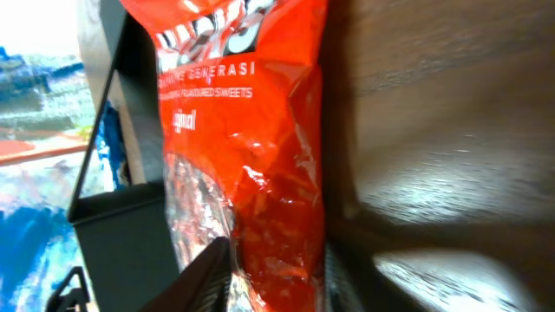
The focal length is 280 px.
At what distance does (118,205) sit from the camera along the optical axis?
21.4 centimetres

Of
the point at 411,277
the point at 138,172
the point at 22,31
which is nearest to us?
the point at 411,277

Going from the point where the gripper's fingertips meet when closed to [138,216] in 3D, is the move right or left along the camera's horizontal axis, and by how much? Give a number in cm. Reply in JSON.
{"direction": "left", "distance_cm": 10.6}

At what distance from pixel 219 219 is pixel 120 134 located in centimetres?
44.6

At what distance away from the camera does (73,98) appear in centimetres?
110.6

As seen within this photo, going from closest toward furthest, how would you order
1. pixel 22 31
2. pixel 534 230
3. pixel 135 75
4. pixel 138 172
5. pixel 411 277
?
pixel 534 230, pixel 411 277, pixel 135 75, pixel 138 172, pixel 22 31

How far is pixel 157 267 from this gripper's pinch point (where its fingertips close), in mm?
172

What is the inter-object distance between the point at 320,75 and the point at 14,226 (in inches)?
56.35

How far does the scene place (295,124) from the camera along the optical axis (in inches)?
2.94

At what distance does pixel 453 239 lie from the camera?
61 mm

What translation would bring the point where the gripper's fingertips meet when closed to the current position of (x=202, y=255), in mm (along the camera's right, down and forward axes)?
(-20, -7, -18)

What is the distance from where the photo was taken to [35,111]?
1048 mm

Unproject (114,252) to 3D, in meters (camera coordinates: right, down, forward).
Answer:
(-0.120, 0.073, 0.208)

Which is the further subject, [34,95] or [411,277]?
[34,95]

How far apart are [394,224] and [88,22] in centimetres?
60.4

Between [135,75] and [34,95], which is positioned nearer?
[135,75]

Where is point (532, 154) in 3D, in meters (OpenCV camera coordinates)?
(0.044, 0.000, 0.047)

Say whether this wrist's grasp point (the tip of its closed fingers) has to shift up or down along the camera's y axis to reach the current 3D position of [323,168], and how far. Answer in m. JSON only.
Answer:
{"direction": "up", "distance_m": 0.030}

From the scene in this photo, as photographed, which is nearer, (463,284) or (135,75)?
(463,284)

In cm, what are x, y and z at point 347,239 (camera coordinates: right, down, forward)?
(2.3, 2.7, 8.9)

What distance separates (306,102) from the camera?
7.5 centimetres

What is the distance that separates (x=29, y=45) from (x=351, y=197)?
53.53 inches

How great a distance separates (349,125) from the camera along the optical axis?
0.254 feet

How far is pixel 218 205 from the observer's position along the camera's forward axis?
0.098m

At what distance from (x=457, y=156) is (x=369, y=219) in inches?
1.21

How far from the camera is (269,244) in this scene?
8.2 centimetres

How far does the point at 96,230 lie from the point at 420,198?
0.706 ft
